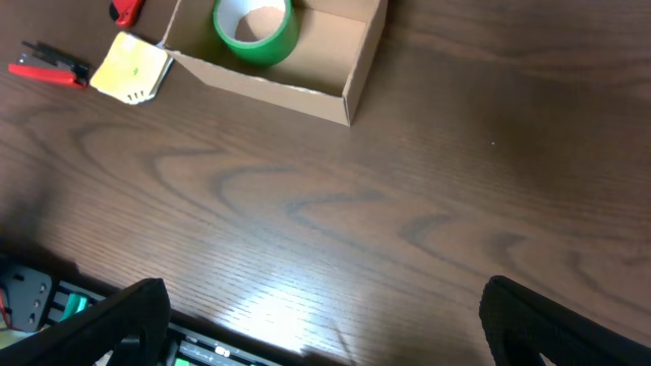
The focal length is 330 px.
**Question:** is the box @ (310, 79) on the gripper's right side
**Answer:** nope

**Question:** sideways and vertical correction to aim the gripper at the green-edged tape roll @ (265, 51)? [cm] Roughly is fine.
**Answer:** 7 left, 5 up

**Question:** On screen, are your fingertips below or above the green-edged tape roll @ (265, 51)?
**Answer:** below

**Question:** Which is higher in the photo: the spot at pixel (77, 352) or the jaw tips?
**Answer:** the jaw tips

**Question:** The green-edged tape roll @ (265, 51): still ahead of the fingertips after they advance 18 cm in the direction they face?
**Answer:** yep

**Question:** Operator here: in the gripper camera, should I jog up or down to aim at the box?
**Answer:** up

